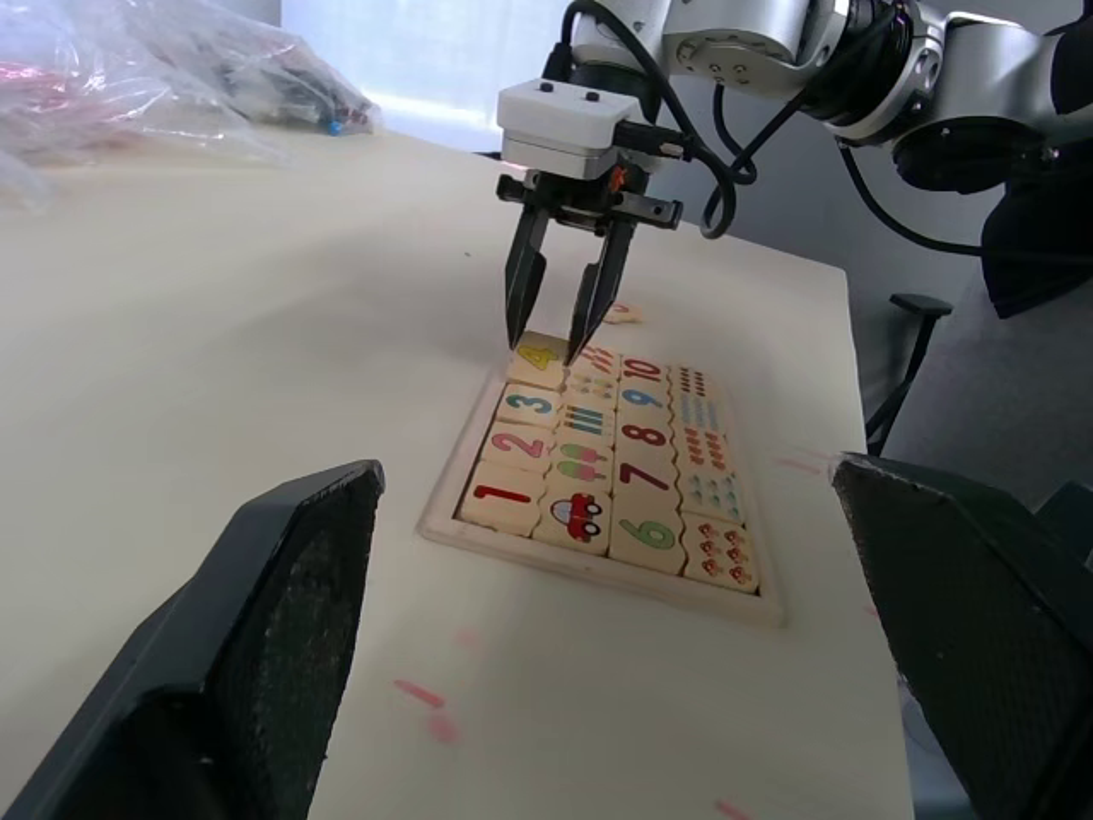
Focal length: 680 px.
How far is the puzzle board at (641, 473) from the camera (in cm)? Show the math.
True size ≈ 12.9 cm
Endpoints: (465, 427), (756, 504)
Apparent size = √((756 − 465)² + (504 − 427)²) = 301 px
Depth = focal length × true size ÷ apparent size = 680 × 12.9 ÷ 301 = 29.1 cm
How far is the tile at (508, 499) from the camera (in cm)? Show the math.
True size ≈ 2.7 cm
Endpoints: (468, 488), (538, 508)
Apparent size = √((538 − 468)² + (508 − 488)²) = 73 px
Depth = focal length × true size ÷ apparent size = 680 × 2.7 ÷ 73 = 25.2 cm
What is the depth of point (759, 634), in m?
0.22
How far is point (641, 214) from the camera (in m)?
0.32
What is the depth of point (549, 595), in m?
0.21
